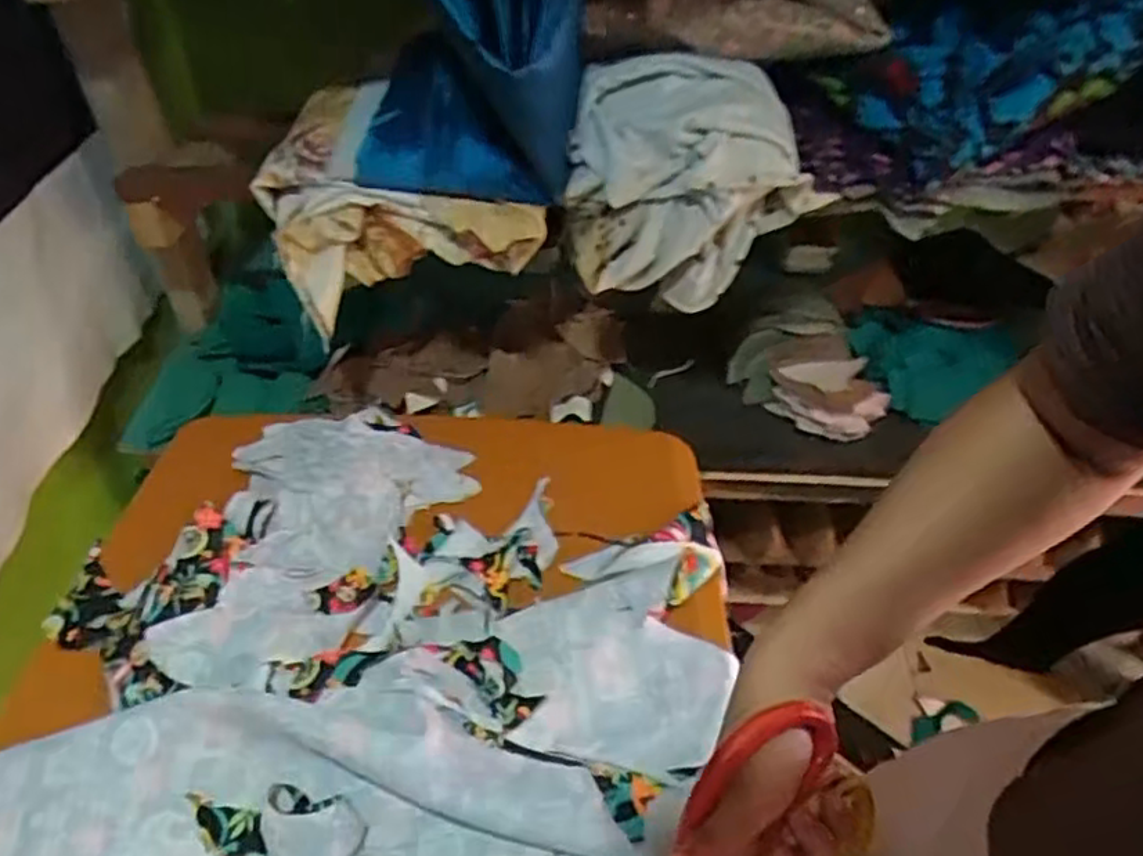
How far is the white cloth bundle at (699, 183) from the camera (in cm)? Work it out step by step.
Edge pixels: (563, 197), (836, 197)
Actual size ≈ 23.5 cm
Size in pixels = 836 - 563 = 273 px
Focal length ≈ 810 px
Distance = focal length · actual size / size in pixels = 810 · 23.5 / 273 = 69.7 cm
